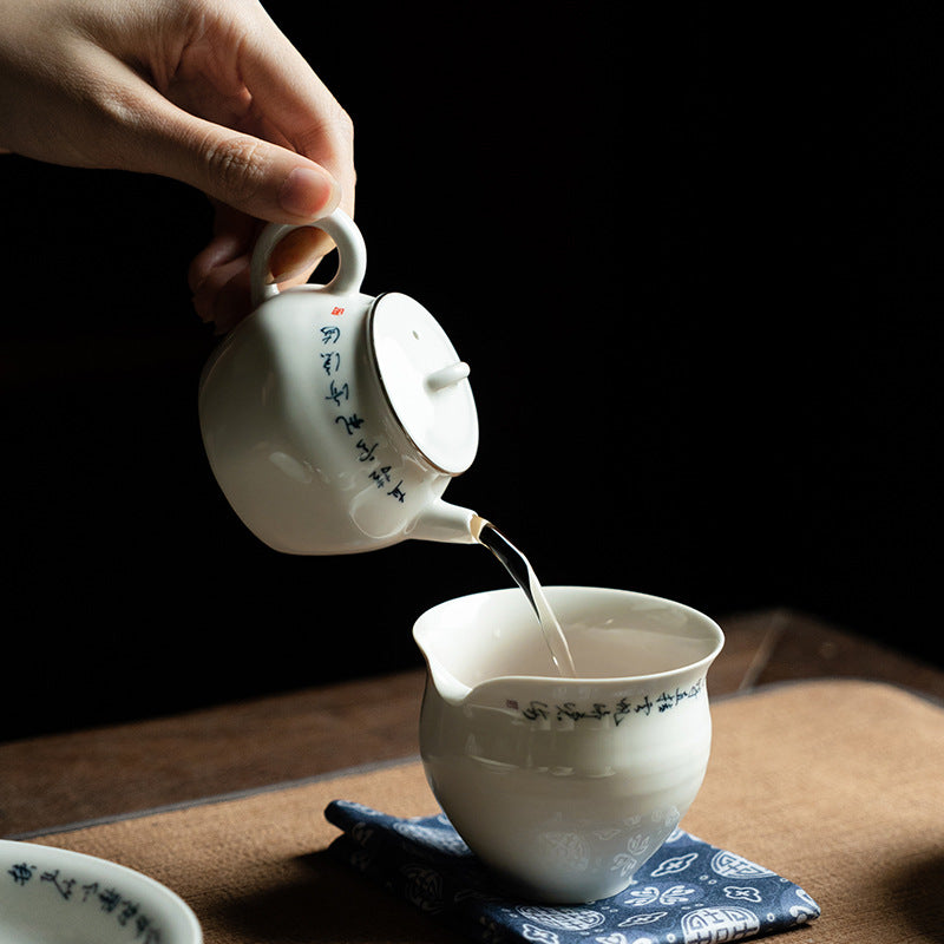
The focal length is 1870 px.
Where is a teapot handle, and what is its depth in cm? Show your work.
Location: (345, 253)
Edge pixels: (249, 268), (366, 247)
Apparent size = √((366 − 249)² + (268 − 247)²) = 119 px
True size ≈ 3.2 cm
Distance from the camera = focal length × true size ÷ apparent size = 1870 × 3.2 ÷ 119 = 50.3 cm
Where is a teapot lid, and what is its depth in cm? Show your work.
Location: (424, 381)
Edge pixels: (386, 294), (464, 471)
Apparent size = √((464 − 386)² + (471 − 294)²) = 193 px
True size ≈ 5.2 cm
Distance from the camera = focal length × true size ÷ apparent size = 1870 × 5.2 ÷ 193 = 50.4 cm
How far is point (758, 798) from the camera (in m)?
0.585
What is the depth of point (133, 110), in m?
0.509
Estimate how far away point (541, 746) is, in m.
0.479
